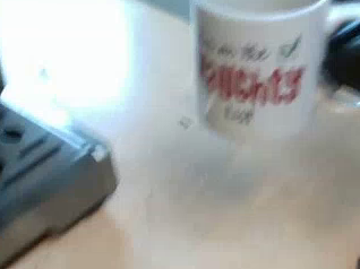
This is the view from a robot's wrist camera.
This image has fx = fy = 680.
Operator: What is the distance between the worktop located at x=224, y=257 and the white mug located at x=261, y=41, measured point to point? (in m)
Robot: Approx. 0.201 m
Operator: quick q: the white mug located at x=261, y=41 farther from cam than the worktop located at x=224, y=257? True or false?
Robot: False
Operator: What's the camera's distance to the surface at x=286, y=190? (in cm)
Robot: Approx. 60.1 cm
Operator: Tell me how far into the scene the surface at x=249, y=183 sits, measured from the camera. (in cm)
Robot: Approx. 60.2 cm
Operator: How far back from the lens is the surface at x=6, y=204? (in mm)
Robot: Approx. 472 mm
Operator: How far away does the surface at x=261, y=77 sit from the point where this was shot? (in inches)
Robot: Approx. 16.2 in
